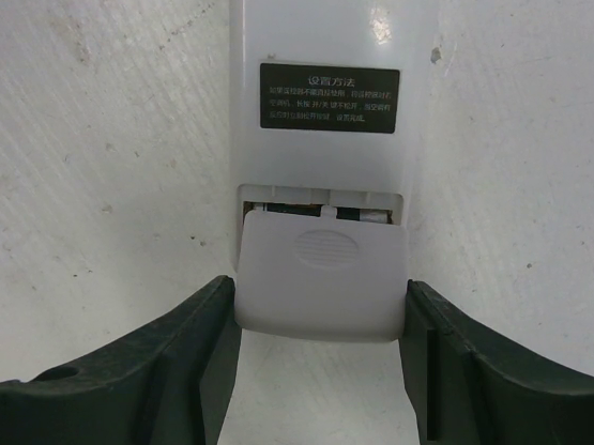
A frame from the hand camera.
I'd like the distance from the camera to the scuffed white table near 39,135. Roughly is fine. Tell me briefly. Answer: 15 cm, roughly.
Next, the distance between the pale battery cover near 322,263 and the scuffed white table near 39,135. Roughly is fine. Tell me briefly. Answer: About 10 cm apart.
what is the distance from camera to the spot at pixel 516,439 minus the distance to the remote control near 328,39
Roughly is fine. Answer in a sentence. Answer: That's about -6 cm.
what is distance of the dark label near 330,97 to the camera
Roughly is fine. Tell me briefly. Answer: Depth: 12 cm.
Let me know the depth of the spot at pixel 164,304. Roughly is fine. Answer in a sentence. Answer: Its depth is about 17 cm.
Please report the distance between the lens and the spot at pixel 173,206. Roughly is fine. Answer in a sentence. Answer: The spot at pixel 173,206 sits about 16 cm away.
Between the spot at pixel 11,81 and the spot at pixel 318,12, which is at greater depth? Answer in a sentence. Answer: The more distant is the spot at pixel 11,81.
